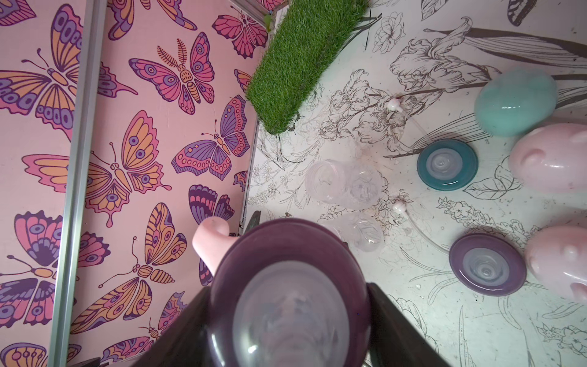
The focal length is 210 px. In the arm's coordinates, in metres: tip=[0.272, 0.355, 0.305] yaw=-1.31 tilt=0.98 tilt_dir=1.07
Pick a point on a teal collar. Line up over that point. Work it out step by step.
Teal collar: at (447, 164)
Where the gripper would land: (289, 297)
Error right in the image ≈ 0.019 m
Error up in the image ≈ 0.096 m
Image right, in the arm's axes = (cos(yaw), sin(yaw)) = (cos(-1.31), sin(-1.31)) = (0.258, -0.966)
Image up, in the arm's axes = (-sin(yaw), cos(yaw)) = (0.966, 0.258)
Move = error right * image right + error up * image up = 0.019 * (0.258, -0.966) + 0.096 * (0.966, 0.258) = (0.098, 0.006) m
New position = tip + move = (0.272, 0.355) + (0.098, 0.006) = (0.370, 0.361) m
Distance to move = sqrt(0.098^2 + 0.006^2) = 0.098 m
Lined up before the move (within 0.02 m)? 0.098 >= 0.02, so no
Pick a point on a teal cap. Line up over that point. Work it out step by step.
Teal cap: at (514, 101)
Where the gripper would land: (289, 297)
Error right in the image ≈ 0.085 m
Error up in the image ≈ 0.148 m
Image right, in the arm's axes = (cos(yaw), sin(yaw)) = (cos(-1.31), sin(-1.31)) = (0.258, -0.966)
Image up, in the arm's axes = (-sin(yaw), cos(yaw)) = (0.966, 0.258)
Move = error right * image right + error up * image up = 0.085 * (0.258, -0.966) + 0.148 * (0.966, 0.258) = (0.165, -0.044) m
New position = tip + move = (0.272, 0.355) + (0.165, -0.044) = (0.437, 0.311) m
Distance to move = sqrt(0.165^2 + (-0.044)^2) = 0.171 m
Lined up before the move (within 0.02 m)? 0.171 >= 0.02, so no
